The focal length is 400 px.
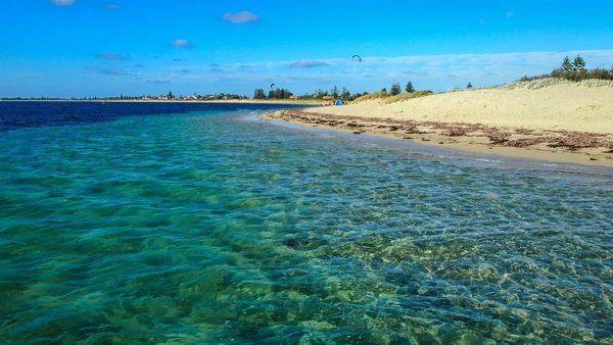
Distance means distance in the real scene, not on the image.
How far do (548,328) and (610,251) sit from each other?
3.04 m

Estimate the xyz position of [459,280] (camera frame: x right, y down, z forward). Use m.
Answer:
(2.04, 1.44, 5.38)

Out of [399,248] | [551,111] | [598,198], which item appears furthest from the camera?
[551,111]

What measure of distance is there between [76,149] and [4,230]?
14774 mm

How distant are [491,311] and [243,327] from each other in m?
2.79

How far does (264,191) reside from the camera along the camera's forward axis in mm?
10766

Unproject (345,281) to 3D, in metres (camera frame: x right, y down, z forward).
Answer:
(0.53, 1.46, 5.39)

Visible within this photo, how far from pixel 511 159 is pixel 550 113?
51.1ft

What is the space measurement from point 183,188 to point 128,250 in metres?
4.78

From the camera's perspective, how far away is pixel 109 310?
4562mm

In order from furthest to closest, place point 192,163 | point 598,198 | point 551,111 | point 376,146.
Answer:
point 551,111 > point 376,146 > point 192,163 > point 598,198

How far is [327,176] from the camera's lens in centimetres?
1295

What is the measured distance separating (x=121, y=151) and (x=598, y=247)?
63.6 feet

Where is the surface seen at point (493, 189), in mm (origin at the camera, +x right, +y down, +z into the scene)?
(4961, 446, 10633)

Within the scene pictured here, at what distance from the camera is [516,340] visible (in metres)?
4.04

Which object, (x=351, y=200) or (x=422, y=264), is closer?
(x=422, y=264)

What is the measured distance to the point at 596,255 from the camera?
6105mm

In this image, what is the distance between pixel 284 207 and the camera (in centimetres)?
910

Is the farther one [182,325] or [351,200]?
[351,200]

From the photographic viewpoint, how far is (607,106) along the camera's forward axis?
25.9 m

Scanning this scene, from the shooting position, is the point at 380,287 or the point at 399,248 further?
the point at 399,248

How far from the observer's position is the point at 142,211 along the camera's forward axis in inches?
345

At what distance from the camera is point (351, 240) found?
6.92 m
